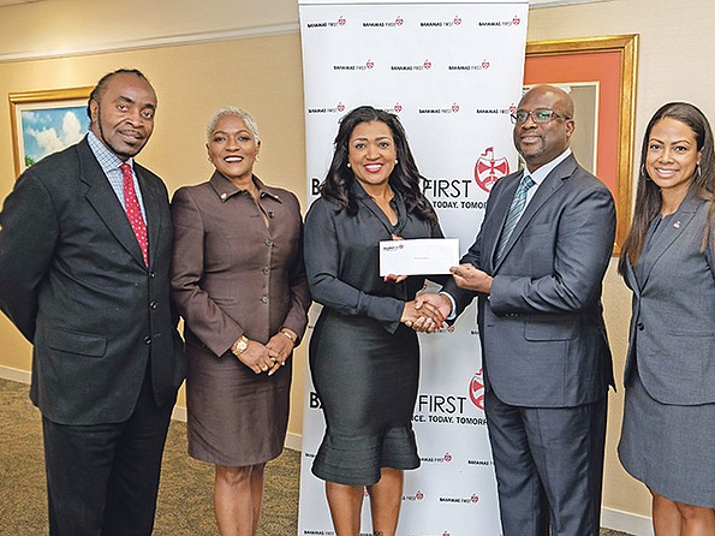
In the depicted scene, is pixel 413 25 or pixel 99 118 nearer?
pixel 99 118

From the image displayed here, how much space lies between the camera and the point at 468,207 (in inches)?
122

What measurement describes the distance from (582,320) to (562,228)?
0.30 meters

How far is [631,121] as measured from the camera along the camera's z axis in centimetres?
328

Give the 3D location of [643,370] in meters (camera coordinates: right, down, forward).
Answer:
(0.88, 0.32, 2.29)

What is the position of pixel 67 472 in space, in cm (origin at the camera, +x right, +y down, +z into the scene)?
(-89, 63, 233)

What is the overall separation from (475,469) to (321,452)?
83 cm

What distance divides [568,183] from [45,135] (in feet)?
15.0

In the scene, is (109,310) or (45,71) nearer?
(109,310)

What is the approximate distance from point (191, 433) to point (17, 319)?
0.71 meters

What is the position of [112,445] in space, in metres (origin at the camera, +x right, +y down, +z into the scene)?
(-0.77, 0.56, 2.38)

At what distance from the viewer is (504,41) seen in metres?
2.99

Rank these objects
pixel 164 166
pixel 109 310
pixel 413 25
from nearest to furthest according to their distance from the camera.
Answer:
pixel 109 310 < pixel 413 25 < pixel 164 166

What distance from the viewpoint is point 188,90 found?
4.89 m

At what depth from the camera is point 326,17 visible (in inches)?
121

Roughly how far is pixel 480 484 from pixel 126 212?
1.84m

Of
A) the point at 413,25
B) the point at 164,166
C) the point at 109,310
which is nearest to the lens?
the point at 109,310

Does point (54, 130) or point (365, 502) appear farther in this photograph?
point (54, 130)

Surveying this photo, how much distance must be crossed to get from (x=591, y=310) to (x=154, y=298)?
139 cm

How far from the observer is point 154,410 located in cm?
247

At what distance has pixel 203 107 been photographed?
15.9 feet

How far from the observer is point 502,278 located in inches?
93.7

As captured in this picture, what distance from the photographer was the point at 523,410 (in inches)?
95.3
